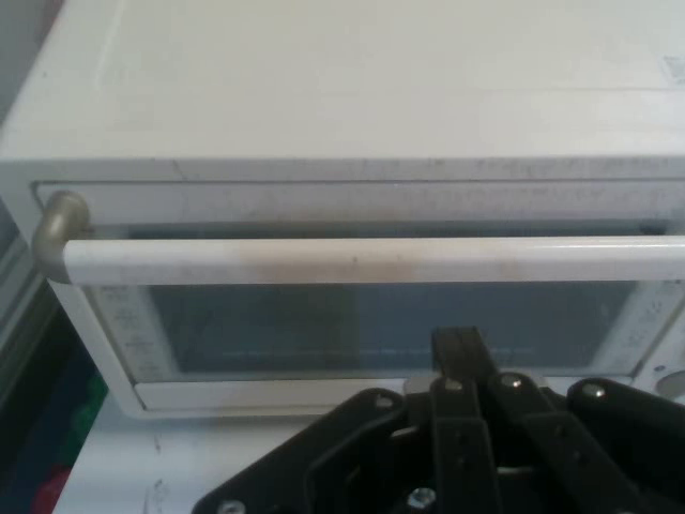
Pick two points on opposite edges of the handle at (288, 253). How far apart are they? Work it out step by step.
Actual span ≈ 31.5 cm
Edge pixels: (34, 236), (661, 280)
Span in the image = sqrt((661 - 34)^2 + (280 - 236)^2) = 629 px
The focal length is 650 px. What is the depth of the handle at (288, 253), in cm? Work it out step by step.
Distance = focal length * actual span / span in the image = 650 * 31.5 / 629 = 32.6 cm
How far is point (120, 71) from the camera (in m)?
0.38
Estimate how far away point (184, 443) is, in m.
0.56
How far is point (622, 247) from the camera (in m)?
0.32
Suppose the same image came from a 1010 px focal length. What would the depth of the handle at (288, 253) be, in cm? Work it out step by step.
Distance = focal length * actual span / span in the image = 1010 * 31.5 / 629 = 50.6 cm
